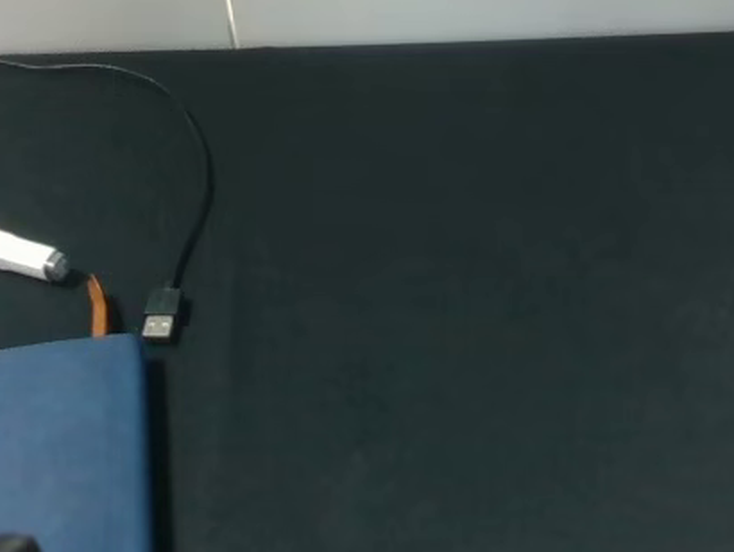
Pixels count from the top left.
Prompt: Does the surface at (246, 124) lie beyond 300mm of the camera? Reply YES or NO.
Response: YES.

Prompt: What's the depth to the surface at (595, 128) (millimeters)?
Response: Close to 564mm.

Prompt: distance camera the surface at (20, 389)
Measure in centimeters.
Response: About 42.2cm.

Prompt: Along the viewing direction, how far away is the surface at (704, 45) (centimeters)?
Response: Maybe 61.5cm.

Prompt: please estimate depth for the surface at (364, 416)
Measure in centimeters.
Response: Maybe 43.1cm.

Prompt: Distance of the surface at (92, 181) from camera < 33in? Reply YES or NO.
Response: YES.

